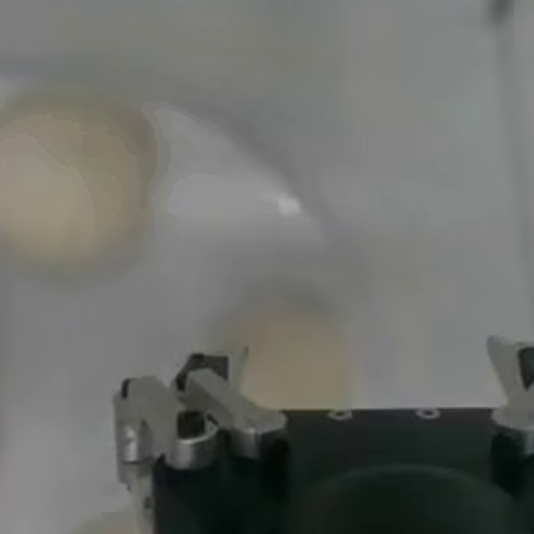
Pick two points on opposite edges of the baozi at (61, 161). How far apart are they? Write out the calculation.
Actual size ≈ 9.7 cm
Edge pixels: (61, 91), (61, 267)
Size in the image = 267 - 91 = 176 px
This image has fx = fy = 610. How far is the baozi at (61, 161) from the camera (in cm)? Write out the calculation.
Distance from the camera = focal length × actual size / size in the image = 610 × 9.7 / 176 = 33.6 cm
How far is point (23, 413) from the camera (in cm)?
28.9
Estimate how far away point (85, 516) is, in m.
0.29
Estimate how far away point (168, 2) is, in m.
0.36
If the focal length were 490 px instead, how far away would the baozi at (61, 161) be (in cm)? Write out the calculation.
Distance from the camera = focal length × actual size / size in the image = 490 × 9.7 / 176 = 27.0 cm
